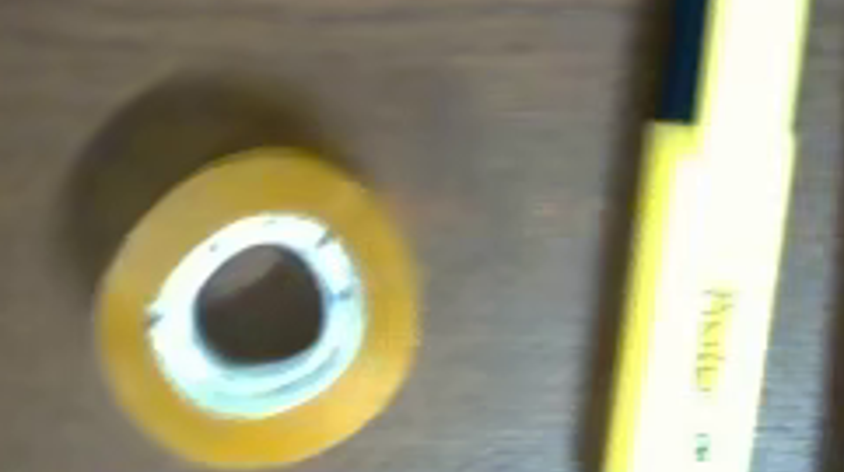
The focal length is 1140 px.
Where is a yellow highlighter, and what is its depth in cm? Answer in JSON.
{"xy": [719, 138], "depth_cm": 19.9}
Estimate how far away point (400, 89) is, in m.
0.21
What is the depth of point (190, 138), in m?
0.21
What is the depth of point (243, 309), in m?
0.22
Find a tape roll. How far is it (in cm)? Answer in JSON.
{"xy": [243, 417], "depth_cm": 20.1}
